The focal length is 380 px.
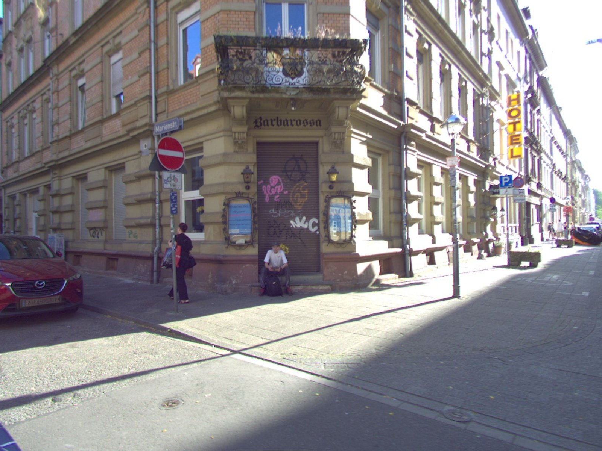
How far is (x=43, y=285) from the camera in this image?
608 cm

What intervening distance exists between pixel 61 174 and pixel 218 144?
956cm

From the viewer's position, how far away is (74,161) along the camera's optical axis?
13571 mm

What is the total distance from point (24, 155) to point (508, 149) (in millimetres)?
25550

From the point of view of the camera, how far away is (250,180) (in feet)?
27.8

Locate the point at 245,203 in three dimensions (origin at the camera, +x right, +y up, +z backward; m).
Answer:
(-1.25, 0.48, -8.43)

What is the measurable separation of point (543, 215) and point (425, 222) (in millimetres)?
29629

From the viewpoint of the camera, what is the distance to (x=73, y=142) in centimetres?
1349

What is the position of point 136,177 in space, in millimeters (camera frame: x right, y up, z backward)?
(-4778, 1369, -10604)

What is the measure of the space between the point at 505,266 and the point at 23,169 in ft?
69.7

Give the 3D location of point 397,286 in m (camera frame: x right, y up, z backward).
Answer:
(2.17, -1.36, -8.71)

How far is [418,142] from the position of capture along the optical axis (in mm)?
12004

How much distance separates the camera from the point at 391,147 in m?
10.7

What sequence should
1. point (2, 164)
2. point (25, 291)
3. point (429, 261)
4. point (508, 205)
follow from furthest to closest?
point (508, 205), point (2, 164), point (429, 261), point (25, 291)

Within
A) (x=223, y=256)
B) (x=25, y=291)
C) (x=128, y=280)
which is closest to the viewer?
(x=25, y=291)

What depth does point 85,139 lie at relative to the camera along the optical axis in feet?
42.0

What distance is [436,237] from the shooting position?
1293 cm

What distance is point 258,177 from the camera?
29.0ft

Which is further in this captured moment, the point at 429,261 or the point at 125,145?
the point at 429,261

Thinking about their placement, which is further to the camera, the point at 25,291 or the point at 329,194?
the point at 329,194

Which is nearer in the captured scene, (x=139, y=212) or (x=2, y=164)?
(x=139, y=212)

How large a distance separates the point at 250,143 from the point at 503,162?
19331 mm

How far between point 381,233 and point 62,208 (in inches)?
479
